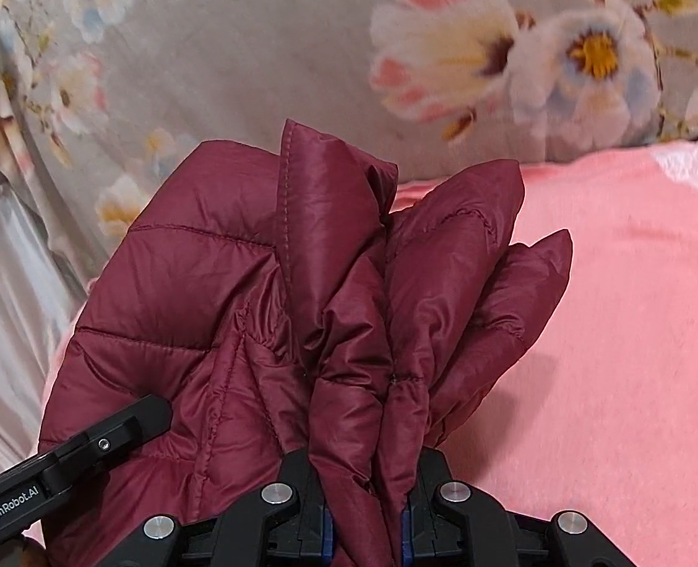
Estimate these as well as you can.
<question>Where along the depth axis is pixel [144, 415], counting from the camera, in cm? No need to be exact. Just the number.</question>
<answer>14</answer>
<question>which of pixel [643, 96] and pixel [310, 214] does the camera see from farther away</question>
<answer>pixel [643, 96]</answer>
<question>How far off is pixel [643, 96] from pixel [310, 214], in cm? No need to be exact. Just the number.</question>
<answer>50</answer>
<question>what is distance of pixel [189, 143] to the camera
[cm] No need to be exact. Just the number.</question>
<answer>50</answer>
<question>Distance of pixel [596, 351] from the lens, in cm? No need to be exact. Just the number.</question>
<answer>21</answer>
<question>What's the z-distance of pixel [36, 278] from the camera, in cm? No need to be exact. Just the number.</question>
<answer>54</answer>
